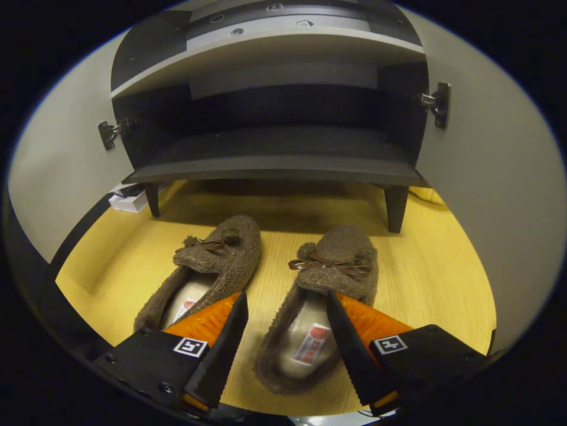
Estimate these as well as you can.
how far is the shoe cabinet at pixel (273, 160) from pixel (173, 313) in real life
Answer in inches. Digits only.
9.3
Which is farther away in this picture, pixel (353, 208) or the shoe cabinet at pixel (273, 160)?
pixel (353, 208)
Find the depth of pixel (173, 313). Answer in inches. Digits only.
6.1
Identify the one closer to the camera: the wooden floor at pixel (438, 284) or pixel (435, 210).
wooden floor at pixel (438, 284)
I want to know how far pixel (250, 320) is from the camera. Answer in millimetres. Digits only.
176
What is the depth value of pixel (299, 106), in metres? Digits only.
0.388
